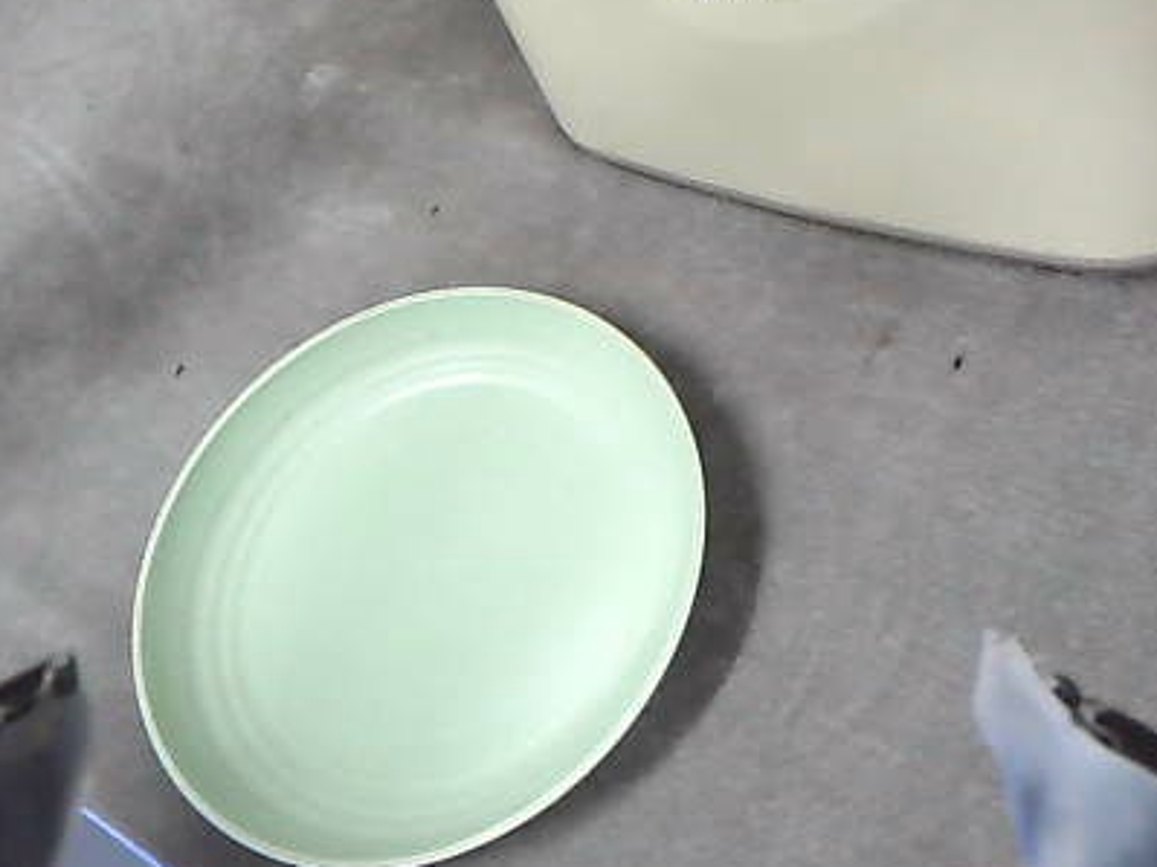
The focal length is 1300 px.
the toaster at <1007, 1> distance from lens: 12.1 inches.
the plate at <421, 572> span across: 7.8 inches.
depth to the plate at <421, 572>: 17.2 inches.
